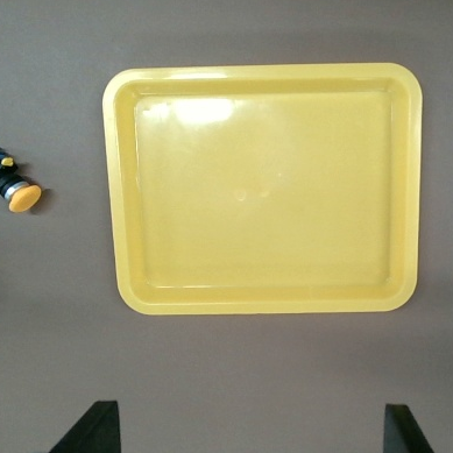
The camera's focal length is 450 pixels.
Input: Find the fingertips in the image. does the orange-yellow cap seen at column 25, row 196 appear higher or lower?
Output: higher
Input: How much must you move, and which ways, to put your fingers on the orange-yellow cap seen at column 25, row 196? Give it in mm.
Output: left: 271 millimeters / up: 80 millimeters / forward: 340 millimeters
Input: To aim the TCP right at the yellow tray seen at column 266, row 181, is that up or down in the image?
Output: up
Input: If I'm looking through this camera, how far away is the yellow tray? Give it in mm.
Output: about 508 millimeters
